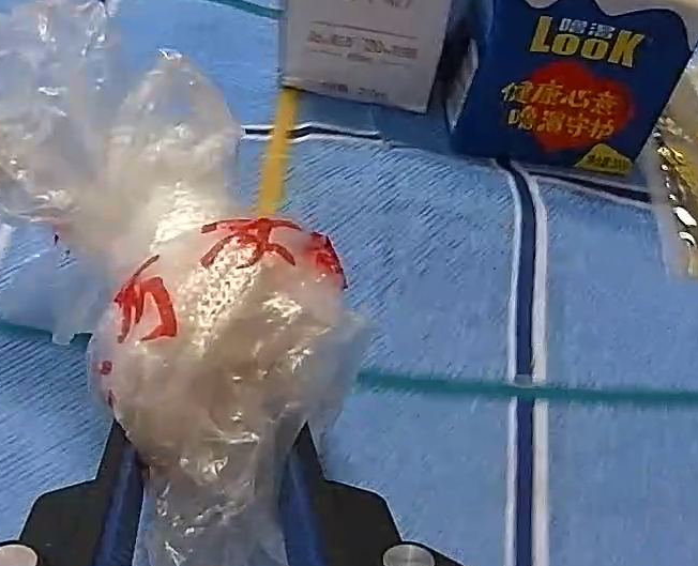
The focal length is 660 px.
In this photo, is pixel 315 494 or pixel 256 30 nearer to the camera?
pixel 315 494

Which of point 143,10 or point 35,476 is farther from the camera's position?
point 143,10

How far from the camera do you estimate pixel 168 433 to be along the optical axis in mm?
99

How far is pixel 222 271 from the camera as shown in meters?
0.10

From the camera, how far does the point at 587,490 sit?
159mm

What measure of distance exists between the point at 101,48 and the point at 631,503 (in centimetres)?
16.7

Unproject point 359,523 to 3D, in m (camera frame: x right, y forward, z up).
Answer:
(0.002, 0.087, -0.033)

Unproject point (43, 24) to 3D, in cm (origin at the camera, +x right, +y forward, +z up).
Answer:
(-5.6, 10.9, 5.0)

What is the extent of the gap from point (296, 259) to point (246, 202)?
8.7cm

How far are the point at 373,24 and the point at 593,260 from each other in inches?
3.98

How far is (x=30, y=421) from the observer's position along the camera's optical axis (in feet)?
0.48

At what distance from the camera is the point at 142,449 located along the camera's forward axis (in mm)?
100

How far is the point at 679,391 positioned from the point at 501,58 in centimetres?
11.2

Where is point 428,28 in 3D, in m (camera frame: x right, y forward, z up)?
(0.028, 0.198, 0.080)

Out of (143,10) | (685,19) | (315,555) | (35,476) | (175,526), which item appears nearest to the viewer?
(315,555)

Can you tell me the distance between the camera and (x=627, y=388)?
0.581 ft

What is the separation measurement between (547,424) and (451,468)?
0.100 ft

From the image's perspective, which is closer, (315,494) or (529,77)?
(315,494)

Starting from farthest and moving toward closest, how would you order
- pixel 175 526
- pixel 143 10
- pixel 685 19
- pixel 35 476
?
pixel 143 10 → pixel 685 19 → pixel 35 476 → pixel 175 526

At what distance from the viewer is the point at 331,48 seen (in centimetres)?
20.8

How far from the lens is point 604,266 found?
19.8cm

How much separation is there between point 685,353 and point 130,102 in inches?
6.75

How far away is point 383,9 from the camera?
194 millimetres
